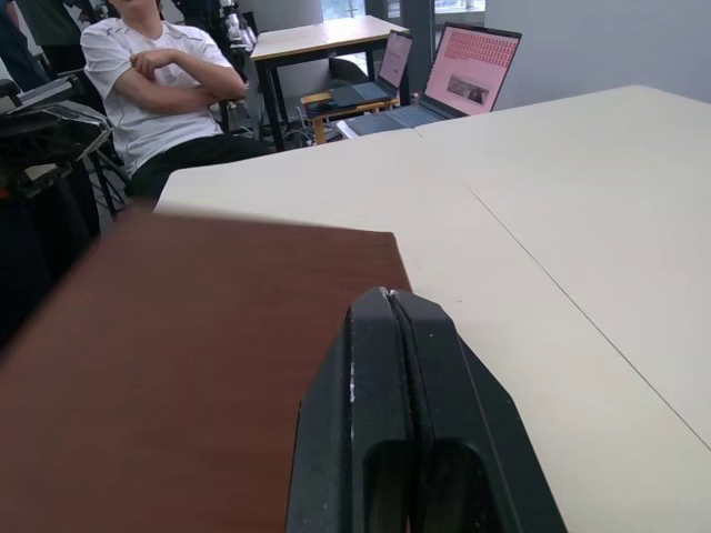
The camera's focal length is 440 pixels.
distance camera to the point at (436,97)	121.2 centimeters
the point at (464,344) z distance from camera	7.5 centimeters
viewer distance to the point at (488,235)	40.8 centimeters
